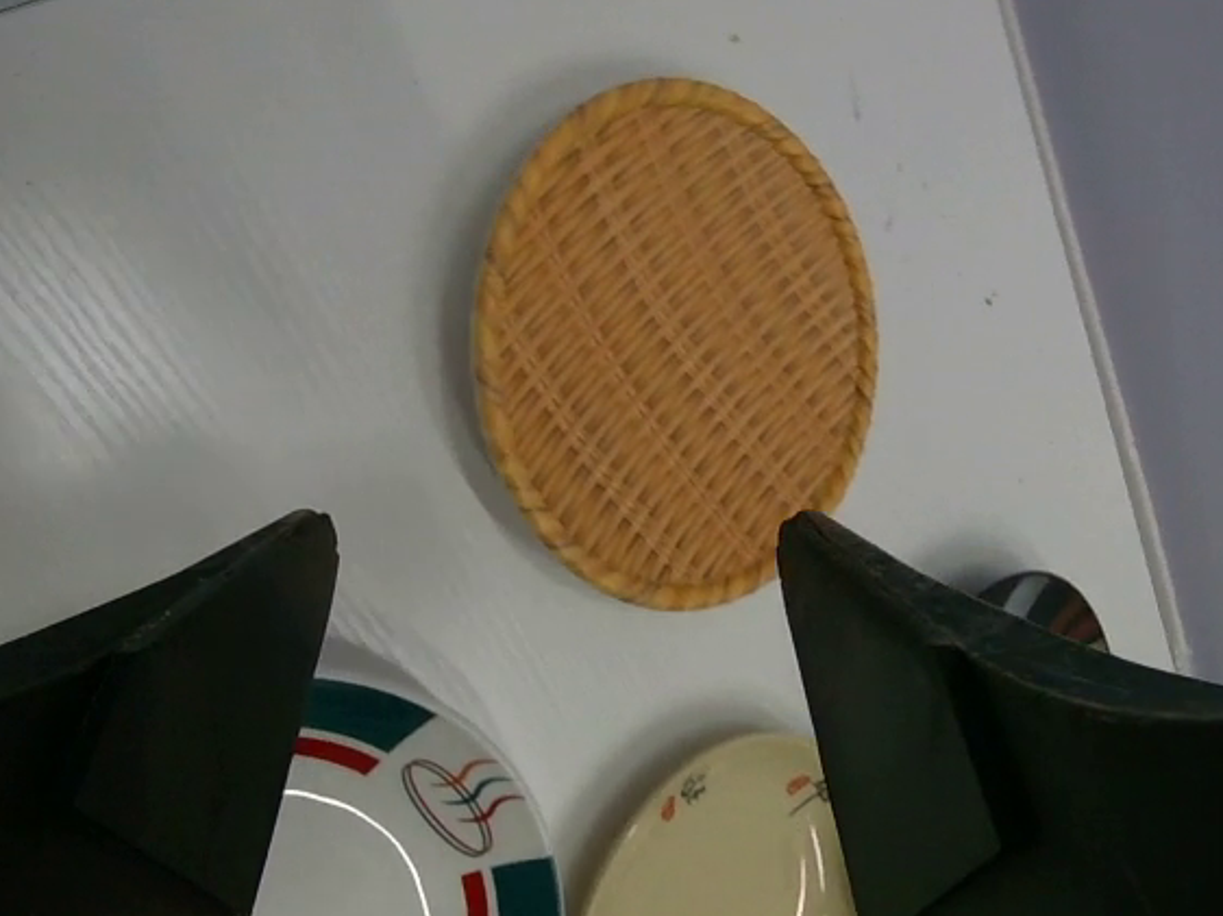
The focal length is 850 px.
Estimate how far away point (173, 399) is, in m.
0.21
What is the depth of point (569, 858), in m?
0.28
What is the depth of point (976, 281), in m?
0.42
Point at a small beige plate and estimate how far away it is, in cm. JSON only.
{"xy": [725, 860], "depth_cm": 32.3}
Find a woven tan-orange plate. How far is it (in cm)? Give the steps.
Location: (677, 349)
Edge pixels: (675, 79), (675, 608)
Span in the image = 608 - 79 = 529 px
Real span ≈ 17.3 cm
Distance from the camera = focal length × real span / span in the image = 850 × 17.3 / 529 = 27.8 cm
